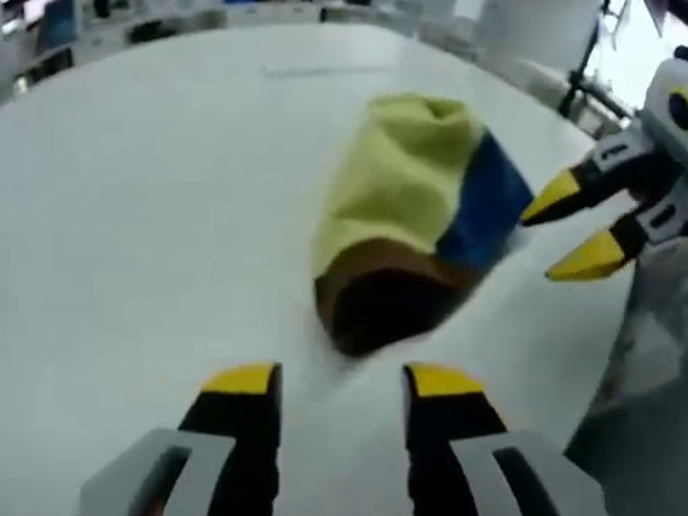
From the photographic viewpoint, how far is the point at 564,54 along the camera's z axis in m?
2.75

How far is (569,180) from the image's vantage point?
0.500 ft

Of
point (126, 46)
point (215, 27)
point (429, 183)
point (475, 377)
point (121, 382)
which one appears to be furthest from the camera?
point (215, 27)

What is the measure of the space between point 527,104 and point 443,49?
9.722 ft

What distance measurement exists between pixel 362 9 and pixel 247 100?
2.62 m

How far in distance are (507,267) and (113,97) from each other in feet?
1.95

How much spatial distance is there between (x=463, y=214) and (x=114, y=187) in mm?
296

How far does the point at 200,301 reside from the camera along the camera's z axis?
0.17m

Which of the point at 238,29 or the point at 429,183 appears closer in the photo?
the point at 429,183

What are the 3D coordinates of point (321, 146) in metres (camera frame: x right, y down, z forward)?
(-0.023, -0.114, 0.294)

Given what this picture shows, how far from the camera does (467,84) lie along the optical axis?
1.887ft

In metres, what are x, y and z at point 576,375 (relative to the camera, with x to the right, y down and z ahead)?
(0.173, 0.091, 0.164)

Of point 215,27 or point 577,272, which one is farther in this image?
point 215,27

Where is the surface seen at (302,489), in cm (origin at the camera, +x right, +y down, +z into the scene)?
(-1.9, 11.1, 11.3)

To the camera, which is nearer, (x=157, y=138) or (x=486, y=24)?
(x=157, y=138)

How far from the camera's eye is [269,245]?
0.20 meters

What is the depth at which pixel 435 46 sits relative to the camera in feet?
8.90

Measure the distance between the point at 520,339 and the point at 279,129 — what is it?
30.6 cm

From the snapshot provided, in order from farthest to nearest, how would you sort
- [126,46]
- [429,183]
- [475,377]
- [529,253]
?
1. [126,46]
2. [529,253]
3. [429,183]
4. [475,377]

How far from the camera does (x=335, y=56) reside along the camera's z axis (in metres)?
0.55

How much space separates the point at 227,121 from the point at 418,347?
0.31 metres

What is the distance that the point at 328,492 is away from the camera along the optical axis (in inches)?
4.46

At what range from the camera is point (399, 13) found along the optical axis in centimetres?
197.8
